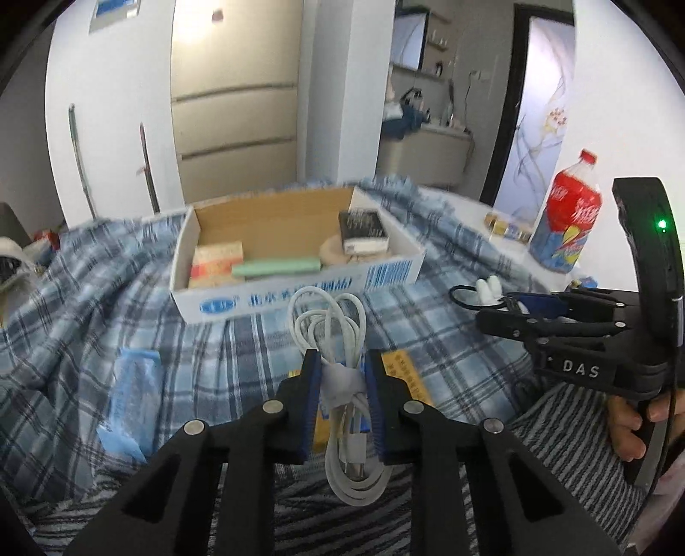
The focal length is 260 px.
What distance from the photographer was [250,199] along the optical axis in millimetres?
330

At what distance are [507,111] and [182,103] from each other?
6.587ft

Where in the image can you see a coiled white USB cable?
(328,317)

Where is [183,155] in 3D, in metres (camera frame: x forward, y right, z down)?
(0.812, -0.634, -0.533)

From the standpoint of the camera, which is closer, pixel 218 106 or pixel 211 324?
pixel 211 324

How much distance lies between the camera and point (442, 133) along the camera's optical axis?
4.440ft

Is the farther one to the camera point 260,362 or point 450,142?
point 450,142

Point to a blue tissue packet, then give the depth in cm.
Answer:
(131, 398), 12.2 cm

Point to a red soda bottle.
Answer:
(565, 227)

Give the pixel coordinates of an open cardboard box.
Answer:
(300, 295)

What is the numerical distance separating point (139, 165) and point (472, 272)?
1669mm

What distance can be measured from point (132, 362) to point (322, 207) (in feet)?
1.046

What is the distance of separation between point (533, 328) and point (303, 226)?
30.1 centimetres

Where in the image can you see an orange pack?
(216, 259)

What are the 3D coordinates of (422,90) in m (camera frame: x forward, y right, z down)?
(1.533, 0.614, -1.528)

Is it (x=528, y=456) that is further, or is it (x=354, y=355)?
(x=354, y=355)

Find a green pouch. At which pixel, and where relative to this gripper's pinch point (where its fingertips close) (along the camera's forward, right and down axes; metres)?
[276,267], offset (0.066, -0.050, -0.051)

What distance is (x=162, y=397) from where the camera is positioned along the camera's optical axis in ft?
0.504

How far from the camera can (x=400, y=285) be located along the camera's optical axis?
0.900 ft

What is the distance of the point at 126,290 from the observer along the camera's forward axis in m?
0.224

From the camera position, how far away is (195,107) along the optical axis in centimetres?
71.0

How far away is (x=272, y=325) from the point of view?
0.220m

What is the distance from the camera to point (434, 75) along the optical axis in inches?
57.39
